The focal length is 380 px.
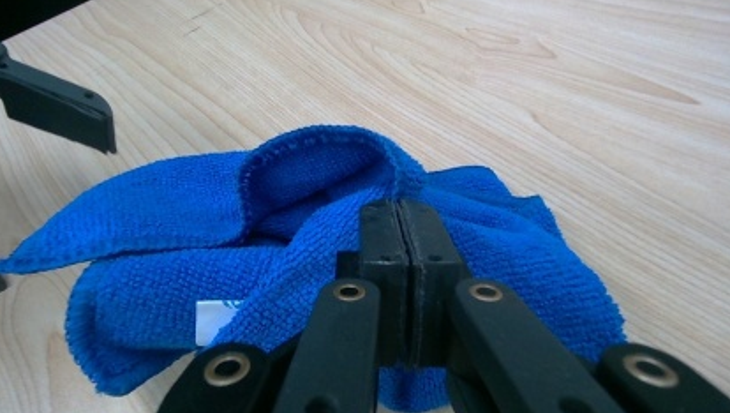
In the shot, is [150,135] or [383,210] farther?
[150,135]

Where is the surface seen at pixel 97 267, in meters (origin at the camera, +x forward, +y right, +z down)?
(0.105, -0.074, 0.017)

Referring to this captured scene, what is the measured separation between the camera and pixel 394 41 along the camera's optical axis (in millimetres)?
256

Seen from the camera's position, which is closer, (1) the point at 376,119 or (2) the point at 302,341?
(2) the point at 302,341

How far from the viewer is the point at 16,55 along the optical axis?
0.336 metres

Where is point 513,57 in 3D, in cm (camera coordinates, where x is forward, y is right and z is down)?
(22.7, 8.8, -8.8)

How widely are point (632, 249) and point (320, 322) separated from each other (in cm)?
13.9

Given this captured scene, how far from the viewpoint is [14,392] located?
0.151 metres

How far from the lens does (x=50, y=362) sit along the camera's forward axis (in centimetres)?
15.6

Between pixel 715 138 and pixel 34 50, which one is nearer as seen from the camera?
pixel 715 138

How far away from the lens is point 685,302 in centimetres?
13.3

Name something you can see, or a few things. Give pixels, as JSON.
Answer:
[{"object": "blue cloth", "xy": [279, 240]}]

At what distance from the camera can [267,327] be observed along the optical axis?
0.290 feet

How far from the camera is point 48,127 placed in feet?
0.487

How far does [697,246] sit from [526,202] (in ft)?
0.220

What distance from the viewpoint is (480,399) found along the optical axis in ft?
0.201

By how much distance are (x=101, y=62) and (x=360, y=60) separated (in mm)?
218

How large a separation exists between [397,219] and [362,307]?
1.36 inches
